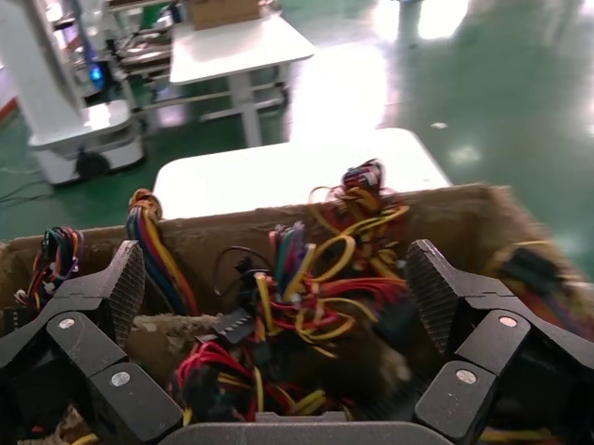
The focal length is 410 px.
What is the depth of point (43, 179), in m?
2.674
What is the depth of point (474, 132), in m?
2.269
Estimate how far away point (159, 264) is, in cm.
31.0
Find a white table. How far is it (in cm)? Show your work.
Pixel: (296, 173)
Edge pixels: (155, 188), (431, 155)
Apparent size = sqrt((431 - 155)^2 + (188 - 155)^2) = 278 px
Actual size: about 58.7 cm
Depth = focal length * actual size / apparent size = 410 * 58.7 / 278 = 86.6 cm
